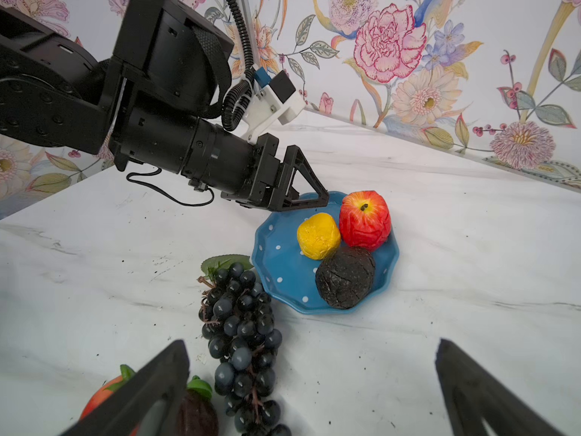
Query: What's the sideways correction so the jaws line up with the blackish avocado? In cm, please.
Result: 3.4 centimetres right
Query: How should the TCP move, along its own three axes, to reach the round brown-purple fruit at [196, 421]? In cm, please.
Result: 9.3 centimetres left / 14.1 centimetres down / 4.9 centimetres forward
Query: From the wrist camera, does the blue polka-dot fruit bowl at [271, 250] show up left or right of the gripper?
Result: left
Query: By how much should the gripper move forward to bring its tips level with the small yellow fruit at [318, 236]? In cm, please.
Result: 20.8 centimetres
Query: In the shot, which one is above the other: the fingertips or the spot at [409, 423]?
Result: the fingertips
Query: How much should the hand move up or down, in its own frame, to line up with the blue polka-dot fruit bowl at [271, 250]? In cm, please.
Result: 11.4 centimetres down
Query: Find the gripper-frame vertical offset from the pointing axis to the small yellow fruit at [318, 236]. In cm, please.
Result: 7.2 centimetres down
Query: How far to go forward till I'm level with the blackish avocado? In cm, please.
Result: 14.3 centimetres
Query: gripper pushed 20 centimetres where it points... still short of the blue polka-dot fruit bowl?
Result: yep
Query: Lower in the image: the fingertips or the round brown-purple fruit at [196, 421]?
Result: the round brown-purple fruit at [196, 421]
